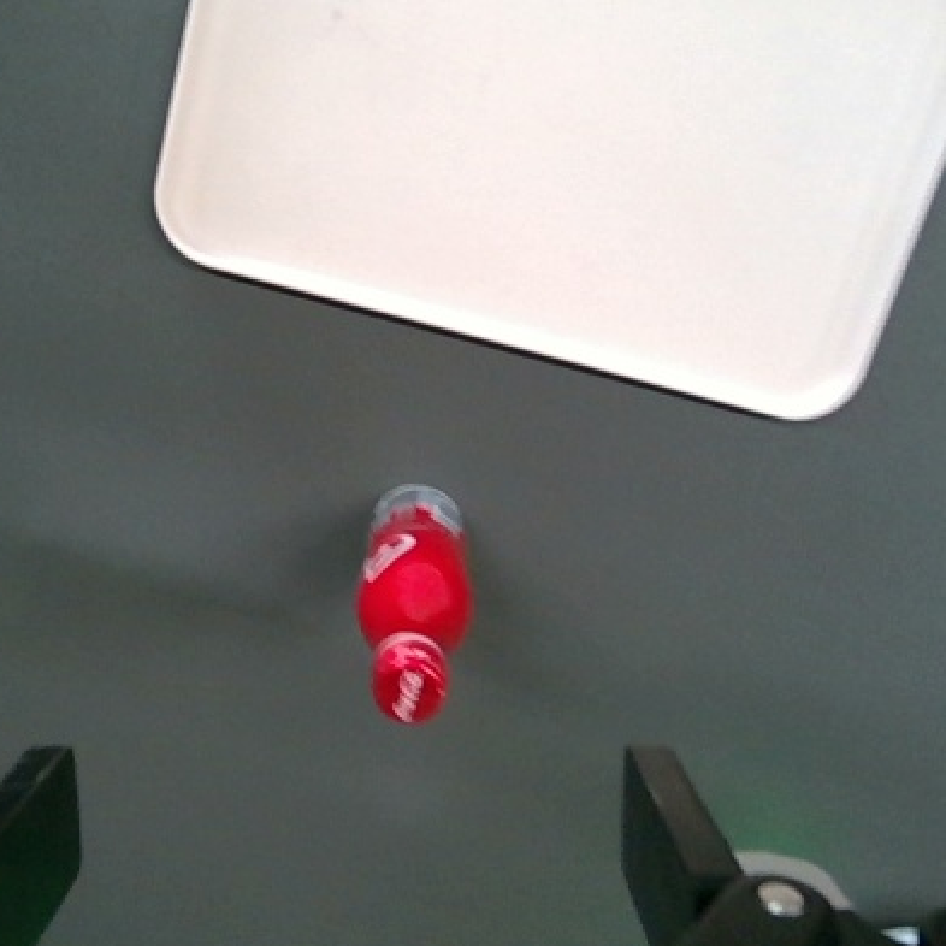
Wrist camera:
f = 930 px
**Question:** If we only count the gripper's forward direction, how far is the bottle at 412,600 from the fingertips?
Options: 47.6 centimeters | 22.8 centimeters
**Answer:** 22.8 centimeters

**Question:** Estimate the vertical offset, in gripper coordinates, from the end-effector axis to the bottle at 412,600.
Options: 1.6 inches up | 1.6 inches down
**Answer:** 1.6 inches down

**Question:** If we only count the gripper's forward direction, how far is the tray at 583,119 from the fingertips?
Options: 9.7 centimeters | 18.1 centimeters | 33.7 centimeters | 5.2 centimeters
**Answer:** 33.7 centimeters

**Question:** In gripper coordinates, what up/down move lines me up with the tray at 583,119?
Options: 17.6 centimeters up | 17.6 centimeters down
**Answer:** 17.6 centimeters up

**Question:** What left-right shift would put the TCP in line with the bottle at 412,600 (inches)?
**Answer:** 0.6 inches to the right.

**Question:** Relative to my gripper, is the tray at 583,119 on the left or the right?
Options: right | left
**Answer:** right

